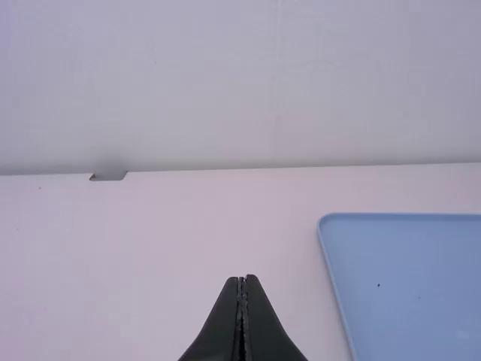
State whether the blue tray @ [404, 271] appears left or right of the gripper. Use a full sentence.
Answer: In this image, the blue tray @ [404, 271] sits on the gripper's right.
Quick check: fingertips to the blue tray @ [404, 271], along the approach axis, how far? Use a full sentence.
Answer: The gripper's remaining advance to be level with the blue tray @ [404, 271] is 7.9 inches.
